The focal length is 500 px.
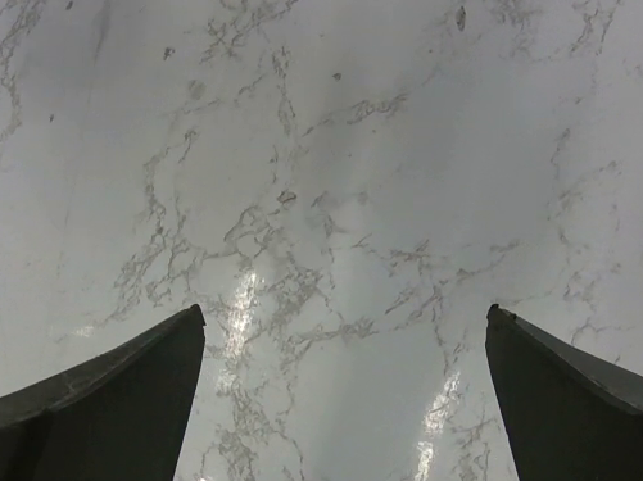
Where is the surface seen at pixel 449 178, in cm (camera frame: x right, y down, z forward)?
(7.8, -3.7, 30.1)

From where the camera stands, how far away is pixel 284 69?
324 mm

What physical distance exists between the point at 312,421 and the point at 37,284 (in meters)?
0.231

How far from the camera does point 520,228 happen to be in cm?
29.2

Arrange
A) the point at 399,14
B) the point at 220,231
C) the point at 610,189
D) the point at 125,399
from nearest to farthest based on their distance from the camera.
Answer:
the point at 125,399
the point at 610,189
the point at 399,14
the point at 220,231

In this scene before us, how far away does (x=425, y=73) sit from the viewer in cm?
30.1

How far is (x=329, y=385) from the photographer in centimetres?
33.0

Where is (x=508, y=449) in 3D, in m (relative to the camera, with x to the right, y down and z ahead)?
(0.117, 0.130, 0.302)

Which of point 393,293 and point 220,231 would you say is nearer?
point 393,293

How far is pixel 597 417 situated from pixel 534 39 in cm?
26.1

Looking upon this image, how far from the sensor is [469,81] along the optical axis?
29.4 centimetres

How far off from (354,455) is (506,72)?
0.260 meters

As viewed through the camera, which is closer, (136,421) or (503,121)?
(136,421)

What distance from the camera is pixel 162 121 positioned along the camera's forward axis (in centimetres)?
34.9

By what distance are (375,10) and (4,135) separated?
28.6 centimetres

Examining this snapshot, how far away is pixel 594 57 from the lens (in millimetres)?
275

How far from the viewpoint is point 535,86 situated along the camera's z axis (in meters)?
0.285

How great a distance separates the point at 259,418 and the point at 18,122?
0.914ft

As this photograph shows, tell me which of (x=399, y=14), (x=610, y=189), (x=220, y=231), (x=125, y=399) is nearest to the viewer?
(x=125, y=399)

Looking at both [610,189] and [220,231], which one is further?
[220,231]

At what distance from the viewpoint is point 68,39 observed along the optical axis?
365 mm

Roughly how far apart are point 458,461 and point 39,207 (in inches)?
13.62

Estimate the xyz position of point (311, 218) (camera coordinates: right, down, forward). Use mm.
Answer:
(-6, -14, 326)
